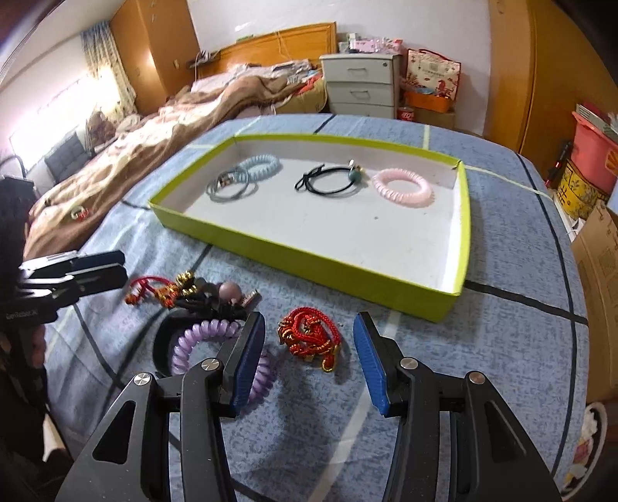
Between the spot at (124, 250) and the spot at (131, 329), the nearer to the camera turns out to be the spot at (131, 329).
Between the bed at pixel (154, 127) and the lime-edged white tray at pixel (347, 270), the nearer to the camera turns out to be the lime-edged white tray.
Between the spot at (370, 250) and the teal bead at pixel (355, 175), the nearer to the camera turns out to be the spot at (370, 250).
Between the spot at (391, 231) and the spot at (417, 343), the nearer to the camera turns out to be the spot at (417, 343).
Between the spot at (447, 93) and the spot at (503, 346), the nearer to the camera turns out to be the spot at (503, 346).
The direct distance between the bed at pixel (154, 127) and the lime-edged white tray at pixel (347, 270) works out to 152.6 centimetres.
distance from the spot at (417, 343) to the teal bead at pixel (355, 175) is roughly 15.2 centimetres
